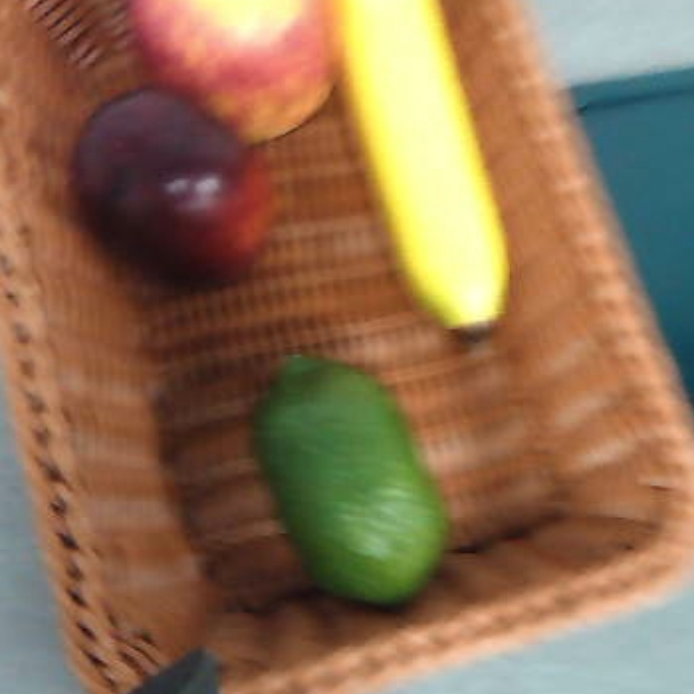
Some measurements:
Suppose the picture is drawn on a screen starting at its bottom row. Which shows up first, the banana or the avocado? The avocado.
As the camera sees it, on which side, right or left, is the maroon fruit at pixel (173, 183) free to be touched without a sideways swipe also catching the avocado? Left.
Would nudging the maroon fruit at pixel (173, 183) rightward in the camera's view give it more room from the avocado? No.
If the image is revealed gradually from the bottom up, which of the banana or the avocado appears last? The banana.
